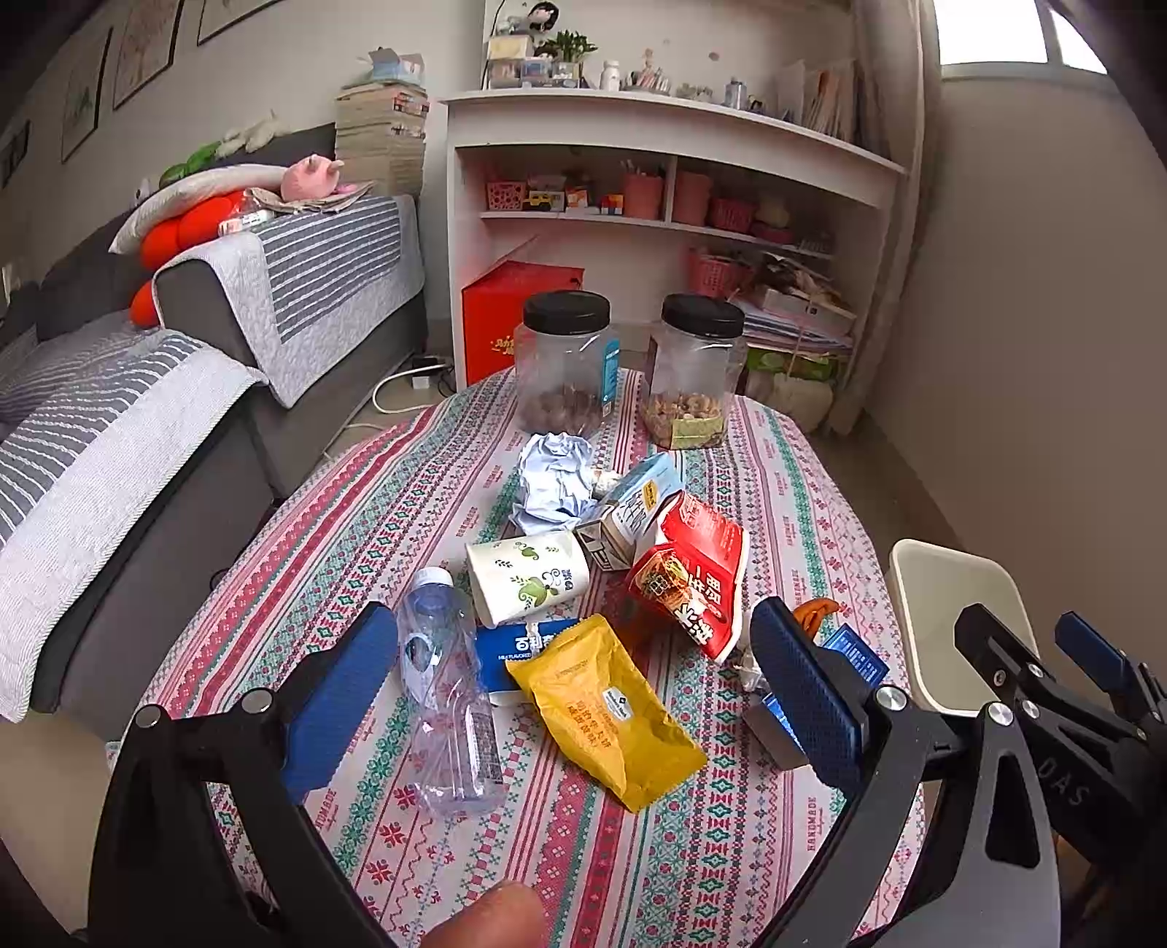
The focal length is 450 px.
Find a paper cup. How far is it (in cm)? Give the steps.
Location: (525, 577)
Endpoints: (472, 588), (587, 566)
Size in the image = √((587 − 472)² + (588 − 566)²) = 117 px
Real size ≈ 8.5 cm
Depth = focal length × real size ÷ size in the image = 450 × 8.5 ÷ 117 = 32.7 cm
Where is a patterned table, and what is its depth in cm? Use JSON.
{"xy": [408, 526], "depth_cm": 40.8}
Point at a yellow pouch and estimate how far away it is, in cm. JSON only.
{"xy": [609, 712], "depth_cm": 26.3}
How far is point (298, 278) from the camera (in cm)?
63.7
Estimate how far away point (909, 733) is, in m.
0.052
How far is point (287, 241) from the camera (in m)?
0.577
